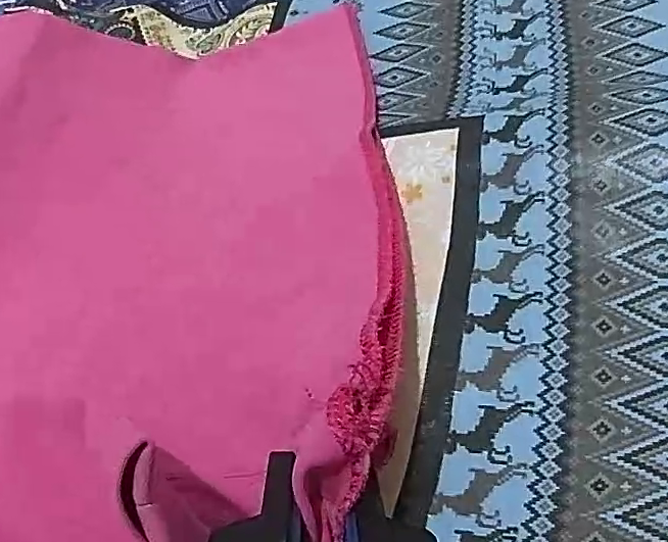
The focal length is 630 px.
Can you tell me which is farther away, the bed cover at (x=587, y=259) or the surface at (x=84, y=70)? The surface at (x=84, y=70).
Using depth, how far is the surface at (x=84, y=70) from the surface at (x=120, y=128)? About 1.6in.
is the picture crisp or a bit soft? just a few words a bit soft and grainy
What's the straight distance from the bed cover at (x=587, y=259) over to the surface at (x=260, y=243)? About 3.6in.
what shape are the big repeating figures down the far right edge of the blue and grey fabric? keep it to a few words zigzag-edged diamonds
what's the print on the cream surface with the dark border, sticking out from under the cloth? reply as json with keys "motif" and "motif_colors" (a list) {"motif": "flowers", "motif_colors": ["white", "orange-yellow"]}
